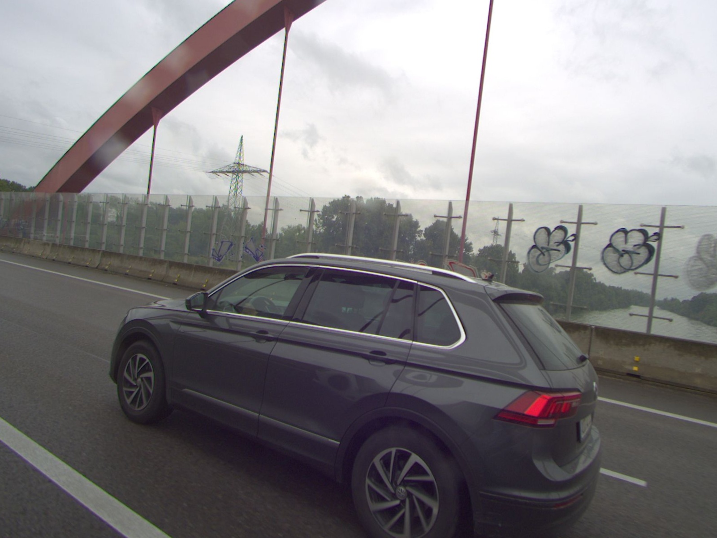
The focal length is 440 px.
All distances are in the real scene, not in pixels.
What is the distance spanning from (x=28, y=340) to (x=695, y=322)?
44.0 ft

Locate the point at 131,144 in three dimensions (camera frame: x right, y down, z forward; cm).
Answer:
(-1439, -760, 2941)

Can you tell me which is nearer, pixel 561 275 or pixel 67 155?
pixel 561 275

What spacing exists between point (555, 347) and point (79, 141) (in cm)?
3545

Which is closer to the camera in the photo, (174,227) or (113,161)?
(174,227)

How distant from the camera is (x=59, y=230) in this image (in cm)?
3041

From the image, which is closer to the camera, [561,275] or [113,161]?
[561,275]

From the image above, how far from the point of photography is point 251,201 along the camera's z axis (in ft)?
64.6

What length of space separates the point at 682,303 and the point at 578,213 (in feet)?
11.1

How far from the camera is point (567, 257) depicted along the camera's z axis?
12041 millimetres

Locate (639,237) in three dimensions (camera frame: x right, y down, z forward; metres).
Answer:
(7.30, -0.79, 11.08)

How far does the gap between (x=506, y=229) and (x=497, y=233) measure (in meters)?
0.30

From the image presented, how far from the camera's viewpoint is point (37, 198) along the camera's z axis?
33639 mm

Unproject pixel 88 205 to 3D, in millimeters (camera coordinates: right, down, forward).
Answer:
(-16236, -3651, 27933)

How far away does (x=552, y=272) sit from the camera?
40.1 ft

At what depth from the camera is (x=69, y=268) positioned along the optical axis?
23.3m

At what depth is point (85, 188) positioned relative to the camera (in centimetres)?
3264

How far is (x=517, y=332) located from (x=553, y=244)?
11.1m

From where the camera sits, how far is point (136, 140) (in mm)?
29166

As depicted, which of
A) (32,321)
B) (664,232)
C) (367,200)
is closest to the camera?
(32,321)

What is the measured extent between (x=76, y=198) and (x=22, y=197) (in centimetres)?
790

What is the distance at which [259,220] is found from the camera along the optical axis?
1932 cm

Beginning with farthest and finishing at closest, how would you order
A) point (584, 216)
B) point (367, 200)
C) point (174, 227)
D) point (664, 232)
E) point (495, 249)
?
point (367, 200), point (174, 227), point (495, 249), point (584, 216), point (664, 232)
